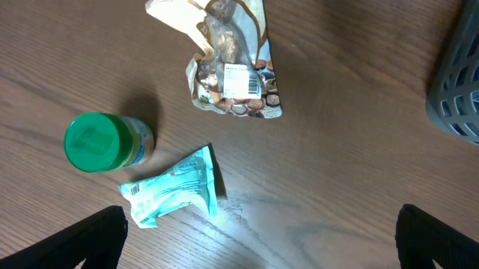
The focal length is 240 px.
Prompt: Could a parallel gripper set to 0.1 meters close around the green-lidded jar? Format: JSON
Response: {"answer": true}

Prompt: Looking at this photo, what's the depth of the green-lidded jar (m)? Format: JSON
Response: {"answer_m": 0.255}

